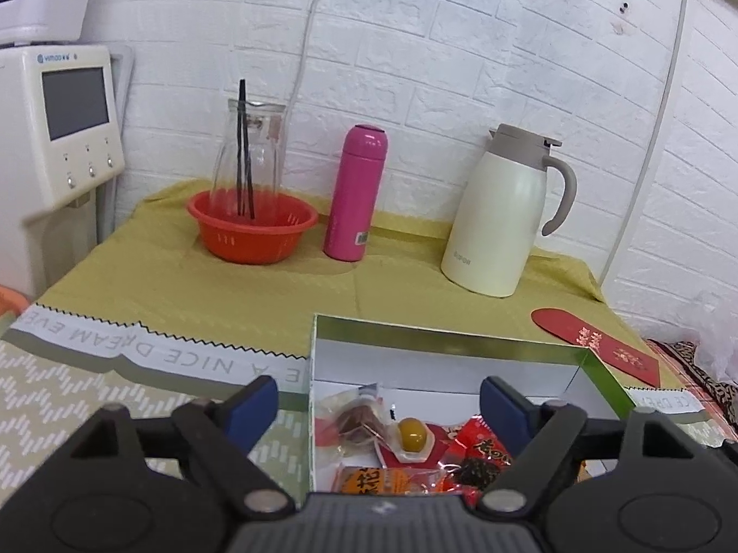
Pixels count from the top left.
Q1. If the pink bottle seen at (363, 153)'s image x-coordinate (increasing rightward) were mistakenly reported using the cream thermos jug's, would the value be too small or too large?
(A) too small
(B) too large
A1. (B)

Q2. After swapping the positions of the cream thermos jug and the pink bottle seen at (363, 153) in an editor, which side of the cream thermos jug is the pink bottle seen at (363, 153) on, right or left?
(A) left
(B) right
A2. (B)

